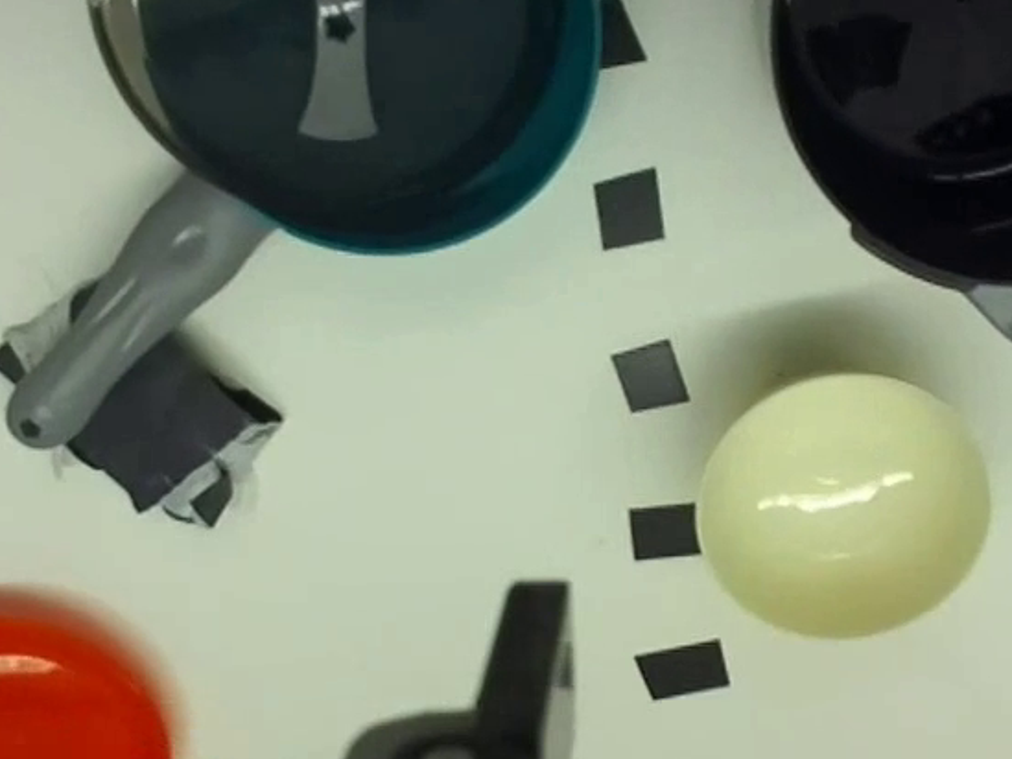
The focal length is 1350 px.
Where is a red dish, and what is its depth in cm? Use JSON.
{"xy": [17, 737], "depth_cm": 43.7}
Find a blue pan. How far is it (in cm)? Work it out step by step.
Position in the image: (548, 135)
Endpoints: (122, 97), (555, 171)
Size in the image = √((555 − 122)² + (171 − 97)²) = 439 px
Actual size ≈ 11.0 cm
Distance = focal length × actual size / size in the image = 1350 × 11.0 / 439 = 33.8 cm
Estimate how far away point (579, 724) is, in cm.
44.6
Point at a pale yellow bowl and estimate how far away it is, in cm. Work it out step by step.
Position in the image: (843, 505)
Endpoints: (695, 505), (990, 505)
Size in the image = 990 − 695 = 295 px
Actual size ≈ 8.3 cm
Distance = focal length × actual size / size in the image = 1350 × 8.3 / 295 = 38.0 cm
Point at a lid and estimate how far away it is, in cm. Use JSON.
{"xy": [338, 8], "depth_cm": 33.6}
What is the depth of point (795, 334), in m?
0.39
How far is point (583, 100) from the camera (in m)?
0.34
